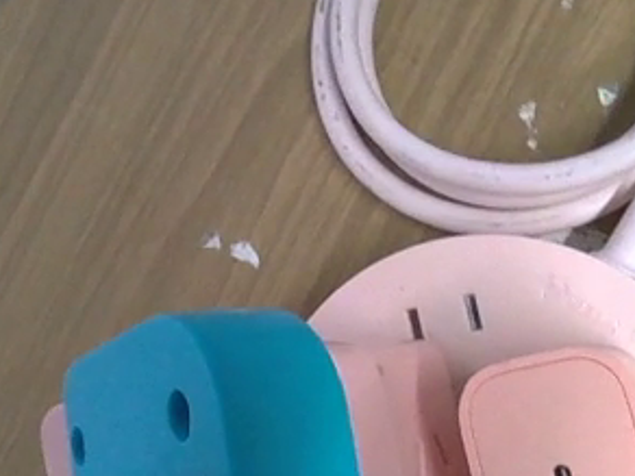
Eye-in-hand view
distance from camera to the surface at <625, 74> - 20 centimetres
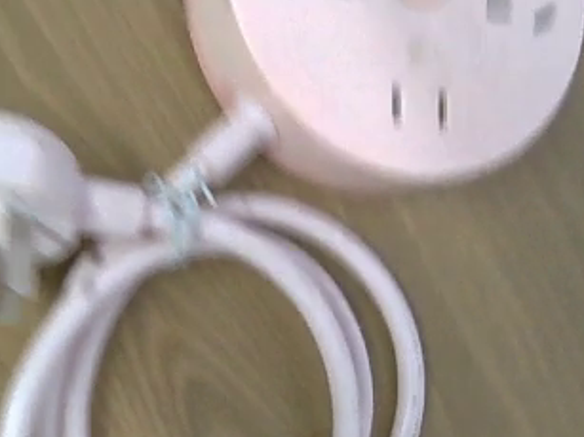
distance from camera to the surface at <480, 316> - 22 centimetres
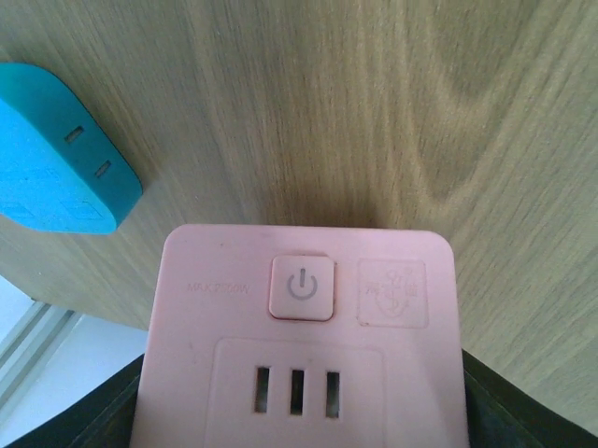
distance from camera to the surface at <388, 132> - 8 centimetres
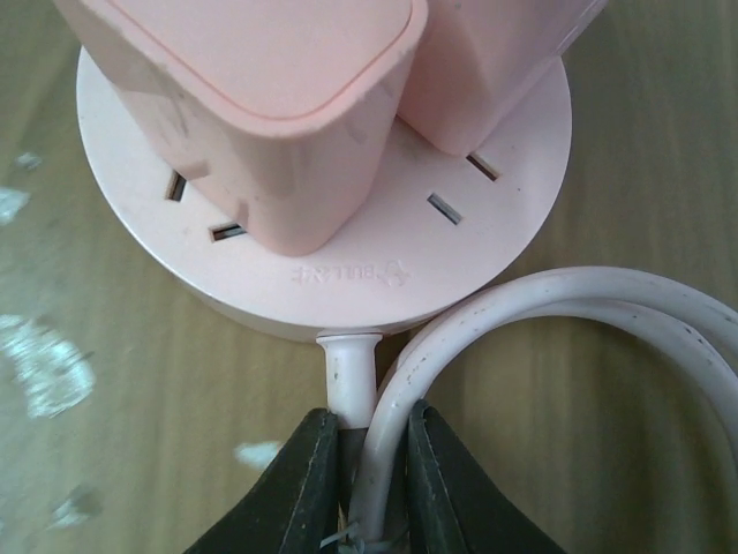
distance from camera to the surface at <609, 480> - 11 centimetres
